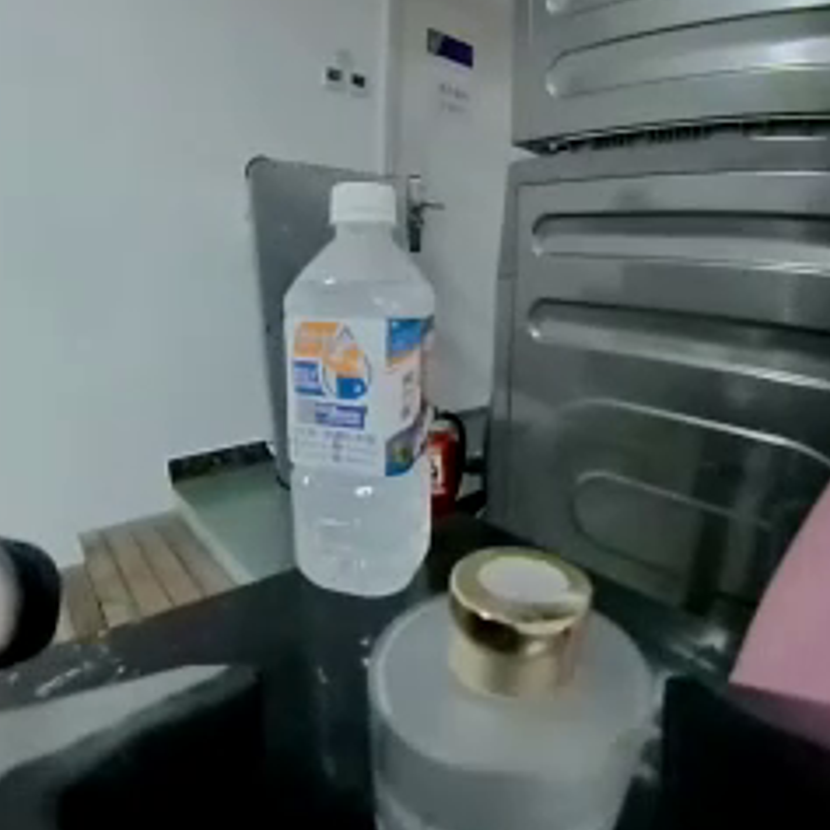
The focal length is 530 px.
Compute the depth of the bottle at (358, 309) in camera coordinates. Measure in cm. Roughly 23 centimeters.
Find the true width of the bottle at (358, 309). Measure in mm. Roughly 63 millimeters.
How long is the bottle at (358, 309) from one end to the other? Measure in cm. Roughly 20 centimeters.
